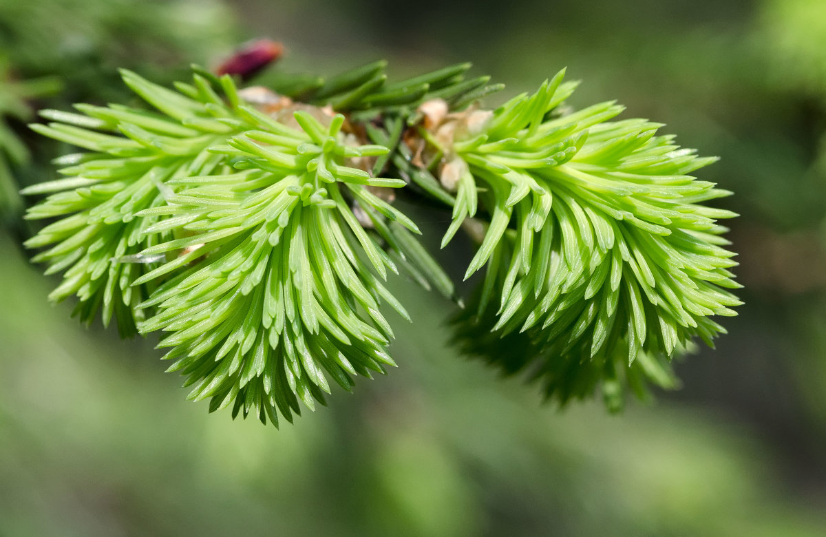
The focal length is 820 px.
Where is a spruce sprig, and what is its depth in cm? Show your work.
Position in the image: (333, 230)
Edge pixels: (30, 211), (729, 255)
Size in the image = √((729 − 30)² + (255 − 211)²) = 700 px
Physical size ≈ 8.0 cm
Distance = focal length × physical size / size in the image = 820 × 8.0 / 700 = 9.4 cm
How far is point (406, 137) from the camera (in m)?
0.108
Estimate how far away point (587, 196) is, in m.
0.094
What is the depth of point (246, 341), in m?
0.087
